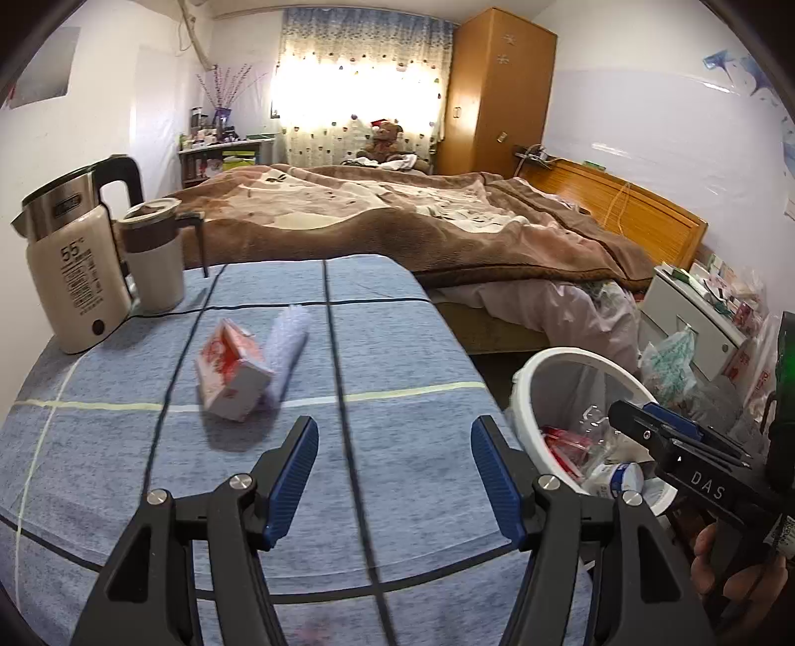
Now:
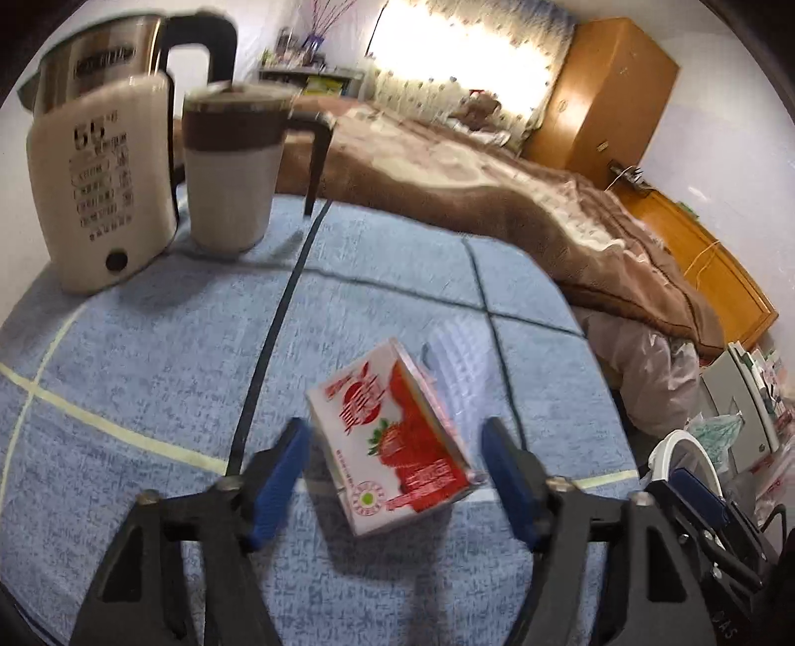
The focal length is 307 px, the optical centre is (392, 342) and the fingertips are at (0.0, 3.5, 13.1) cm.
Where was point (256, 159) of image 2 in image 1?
[165, 250]
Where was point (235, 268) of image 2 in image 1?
[167, 317]
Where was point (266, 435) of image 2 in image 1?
[182, 388]
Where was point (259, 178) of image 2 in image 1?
[170, 262]
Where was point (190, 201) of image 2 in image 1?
[136, 285]
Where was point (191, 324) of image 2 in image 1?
[145, 350]
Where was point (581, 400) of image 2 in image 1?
[406, 340]
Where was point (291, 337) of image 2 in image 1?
[197, 343]
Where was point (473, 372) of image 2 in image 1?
[285, 333]
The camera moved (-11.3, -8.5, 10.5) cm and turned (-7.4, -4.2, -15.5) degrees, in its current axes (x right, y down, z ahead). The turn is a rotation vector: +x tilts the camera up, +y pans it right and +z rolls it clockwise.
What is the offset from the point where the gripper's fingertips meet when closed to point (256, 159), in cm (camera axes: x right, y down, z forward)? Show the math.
In image 1: (165, 250)
Lens distortion: too large to triangulate
Estimated depth ≈ 16.9 cm
Right of the camera ≈ -9.5 cm
Down from the camera ≈ -12.7 cm
Offset = (right, down, depth) − fingertips = (-9.5, -12.7, 16.9) − (0.0, 3.5, 13.1) = (-9.5, -16.2, 3.8) cm
Between the fingers? no
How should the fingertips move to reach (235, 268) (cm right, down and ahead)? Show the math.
In image 1: (167, 317)
Lens distortion: too large to triangulate
Estimated depth ≈ 21.0 cm
Right of the camera ≈ -12.2 cm
Down from the camera ≈ -5.7 cm
Offset = (right, down, depth) − fingertips = (-12.2, -5.7, 21.0) − (0.0, 3.5, 13.1) = (-12.2, -9.2, 7.9) cm
Between the fingers? no
